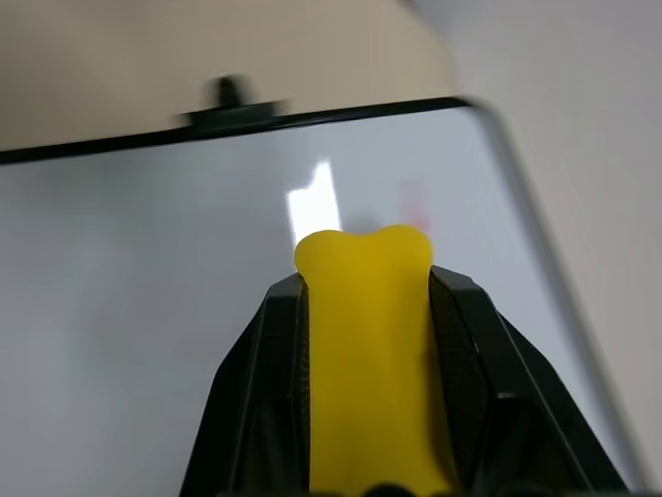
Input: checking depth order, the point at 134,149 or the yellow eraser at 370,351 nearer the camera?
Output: the yellow eraser at 370,351
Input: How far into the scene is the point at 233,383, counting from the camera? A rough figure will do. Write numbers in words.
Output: sixty-five millimetres
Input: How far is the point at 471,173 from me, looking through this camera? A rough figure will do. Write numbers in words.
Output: one hundred forty millimetres
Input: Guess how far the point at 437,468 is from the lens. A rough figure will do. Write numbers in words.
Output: seventy-four millimetres
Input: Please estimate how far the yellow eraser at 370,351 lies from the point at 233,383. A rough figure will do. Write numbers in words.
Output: thirty-one millimetres
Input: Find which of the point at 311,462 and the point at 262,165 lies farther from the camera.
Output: the point at 262,165
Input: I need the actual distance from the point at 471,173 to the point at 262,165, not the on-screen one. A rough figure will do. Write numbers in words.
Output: seventy-one millimetres
